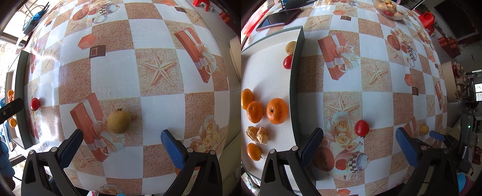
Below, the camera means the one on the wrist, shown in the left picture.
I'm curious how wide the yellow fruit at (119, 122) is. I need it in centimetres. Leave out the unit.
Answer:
2.9
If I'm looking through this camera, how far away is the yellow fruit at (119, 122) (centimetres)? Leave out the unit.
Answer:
11.0
